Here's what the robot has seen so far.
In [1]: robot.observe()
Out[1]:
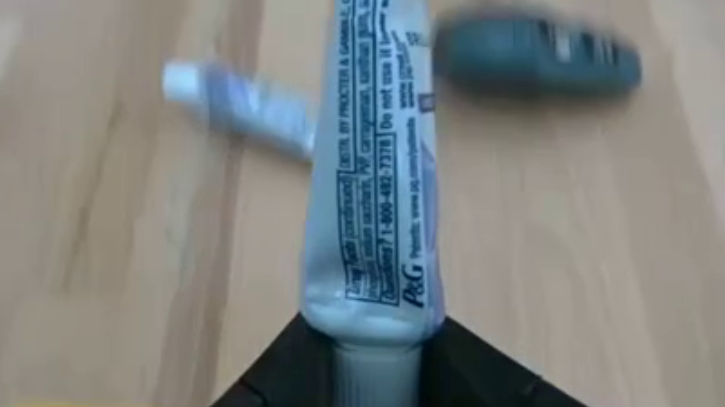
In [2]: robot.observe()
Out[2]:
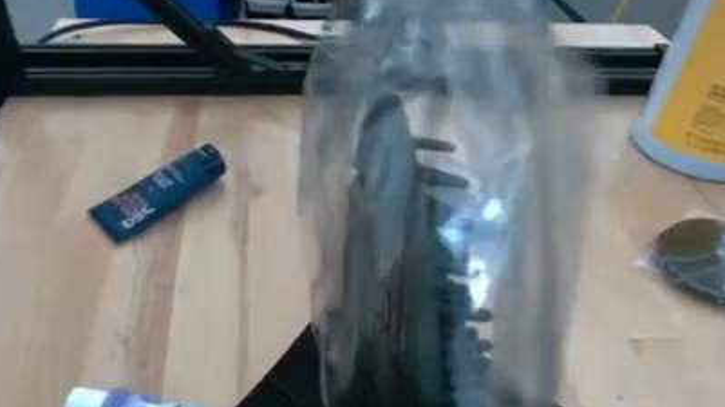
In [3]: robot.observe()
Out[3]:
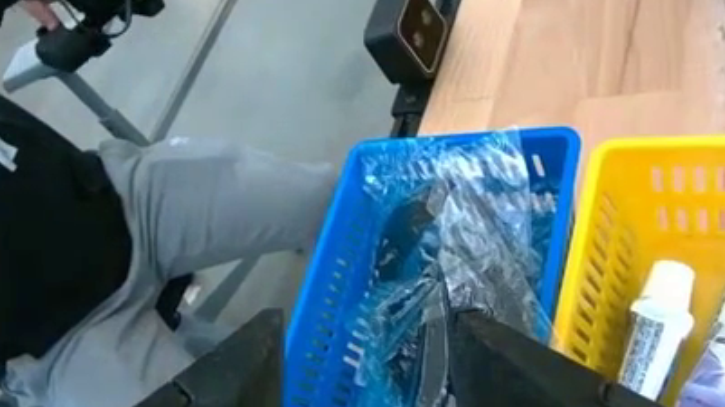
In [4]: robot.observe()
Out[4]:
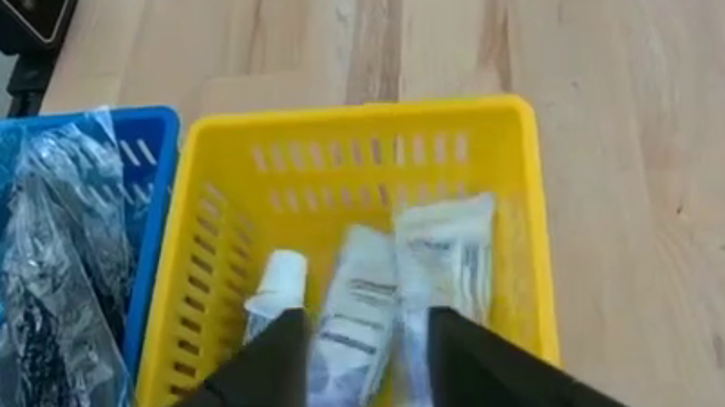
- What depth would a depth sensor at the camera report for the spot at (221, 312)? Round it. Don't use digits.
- Eight inches.
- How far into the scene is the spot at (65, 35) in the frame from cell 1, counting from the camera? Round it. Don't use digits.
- Thirteen inches.
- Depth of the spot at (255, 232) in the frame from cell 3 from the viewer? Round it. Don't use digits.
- Thirty-four inches.
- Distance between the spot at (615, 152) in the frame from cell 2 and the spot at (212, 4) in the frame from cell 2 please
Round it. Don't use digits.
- Seventy-five inches.
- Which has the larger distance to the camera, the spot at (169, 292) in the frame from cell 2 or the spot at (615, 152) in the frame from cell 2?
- The spot at (615, 152) in the frame from cell 2.
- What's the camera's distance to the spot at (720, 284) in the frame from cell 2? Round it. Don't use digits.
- Sixteen inches.
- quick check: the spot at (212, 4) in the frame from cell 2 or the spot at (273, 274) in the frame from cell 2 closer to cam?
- The spot at (273, 274) in the frame from cell 2.
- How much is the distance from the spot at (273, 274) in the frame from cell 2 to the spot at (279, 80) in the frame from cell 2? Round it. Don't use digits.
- Ten inches.
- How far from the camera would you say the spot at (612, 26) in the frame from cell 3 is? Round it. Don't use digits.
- Thirteen inches.
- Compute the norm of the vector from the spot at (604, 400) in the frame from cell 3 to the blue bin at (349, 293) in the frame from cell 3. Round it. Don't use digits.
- Nine inches.
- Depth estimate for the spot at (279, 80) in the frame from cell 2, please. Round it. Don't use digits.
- Twenty-two inches.
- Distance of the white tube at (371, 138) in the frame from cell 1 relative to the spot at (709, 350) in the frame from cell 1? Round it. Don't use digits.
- Ten inches.
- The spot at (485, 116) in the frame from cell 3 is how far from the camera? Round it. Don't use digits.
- Fourteen inches.
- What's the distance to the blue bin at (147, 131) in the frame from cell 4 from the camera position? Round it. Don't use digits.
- Eight inches.
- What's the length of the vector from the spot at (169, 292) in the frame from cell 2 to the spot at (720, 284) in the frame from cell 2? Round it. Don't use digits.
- Fourteen inches.
